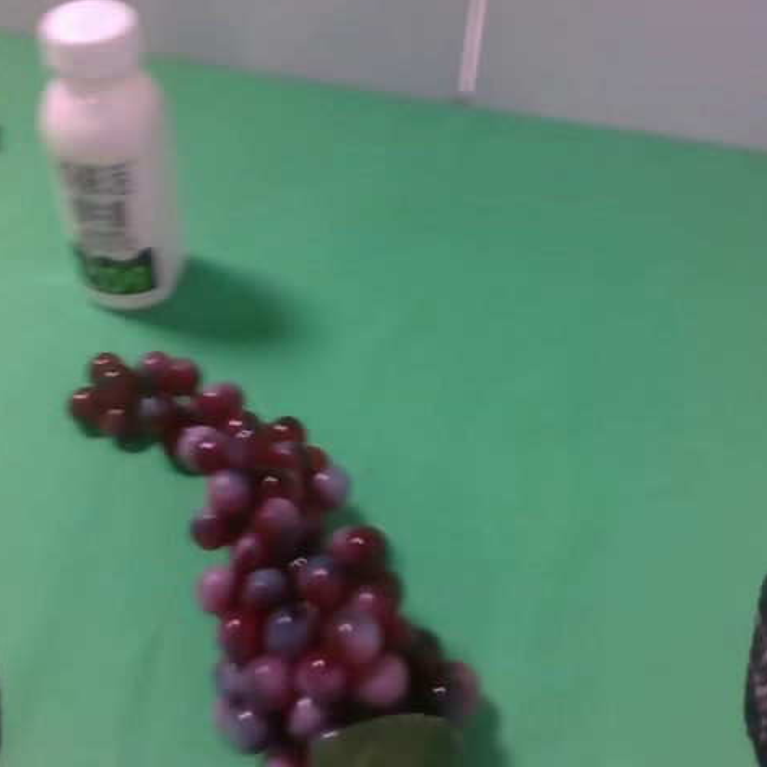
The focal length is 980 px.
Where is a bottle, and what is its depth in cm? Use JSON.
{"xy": [103, 116], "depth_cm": 42.8}
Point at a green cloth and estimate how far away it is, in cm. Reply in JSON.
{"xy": [566, 343], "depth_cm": 51.6}
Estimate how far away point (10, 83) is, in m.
0.661
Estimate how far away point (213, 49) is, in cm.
68.7
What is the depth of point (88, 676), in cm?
38.3
